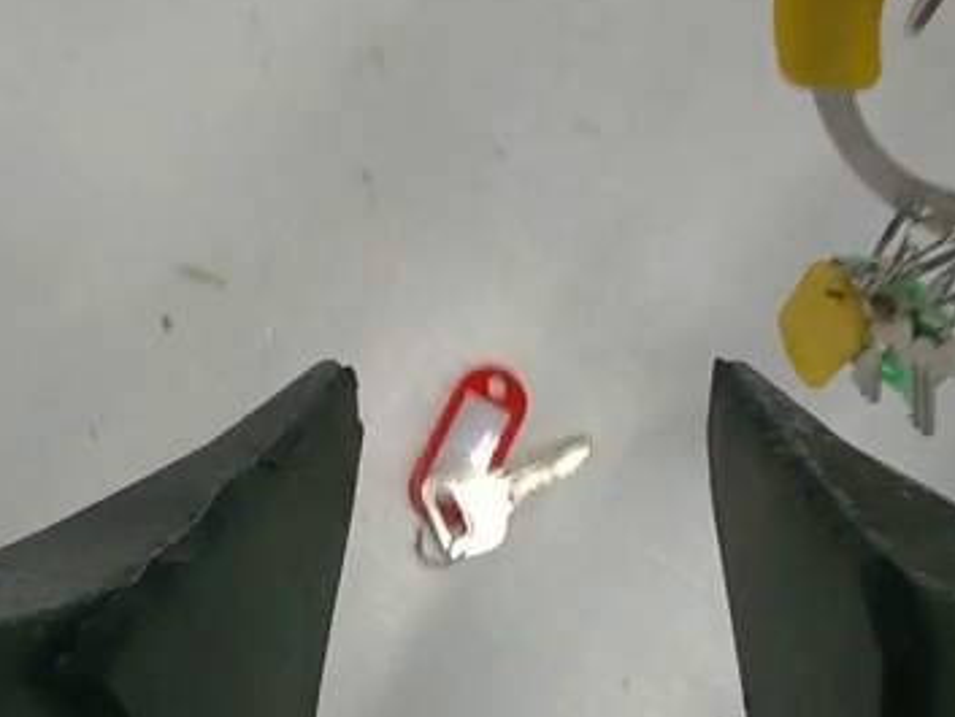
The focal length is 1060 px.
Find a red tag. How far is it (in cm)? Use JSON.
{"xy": [477, 428], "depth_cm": 30.6}
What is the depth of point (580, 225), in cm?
33.5
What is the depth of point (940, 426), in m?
0.340
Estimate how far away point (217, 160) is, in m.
0.316
